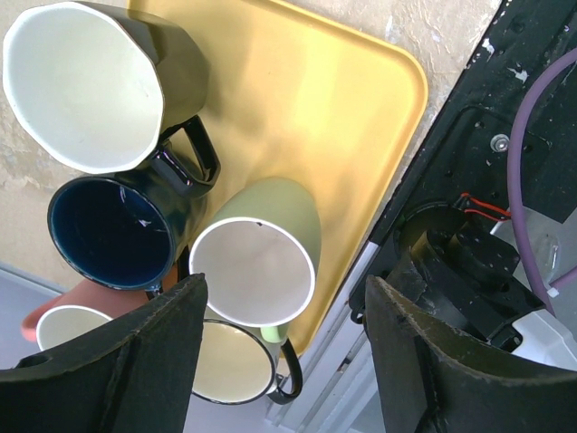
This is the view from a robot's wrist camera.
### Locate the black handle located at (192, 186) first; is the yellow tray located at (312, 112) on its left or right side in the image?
right

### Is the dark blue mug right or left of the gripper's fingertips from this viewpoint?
left

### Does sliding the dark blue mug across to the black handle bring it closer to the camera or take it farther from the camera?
closer

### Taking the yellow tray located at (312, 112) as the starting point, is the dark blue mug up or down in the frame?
down

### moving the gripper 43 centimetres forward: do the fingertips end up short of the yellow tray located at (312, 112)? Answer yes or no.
no

